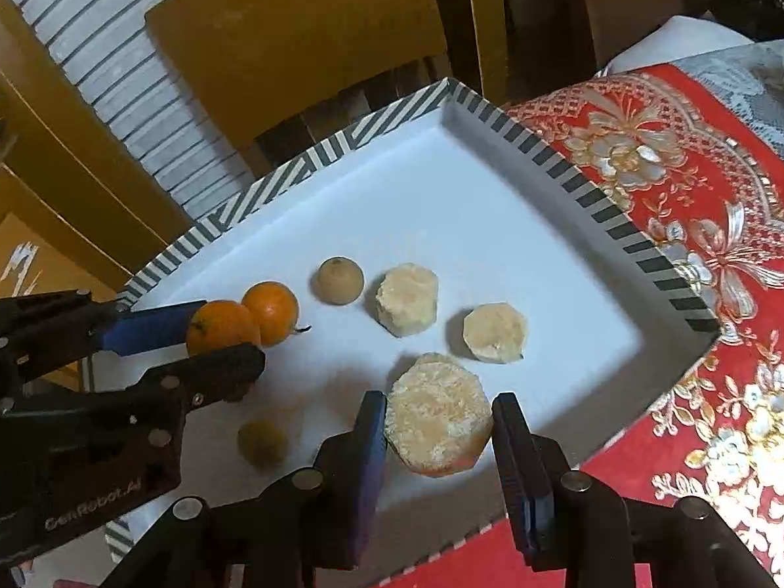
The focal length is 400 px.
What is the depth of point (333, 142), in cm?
23.4
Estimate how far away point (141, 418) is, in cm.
9.7
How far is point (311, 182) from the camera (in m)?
0.251
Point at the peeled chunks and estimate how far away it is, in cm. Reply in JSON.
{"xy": [405, 300], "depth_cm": 19.4}
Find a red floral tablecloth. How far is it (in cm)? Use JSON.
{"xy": [770, 371], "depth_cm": 16.0}
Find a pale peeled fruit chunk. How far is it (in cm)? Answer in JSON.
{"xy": [439, 417], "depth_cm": 11.2}
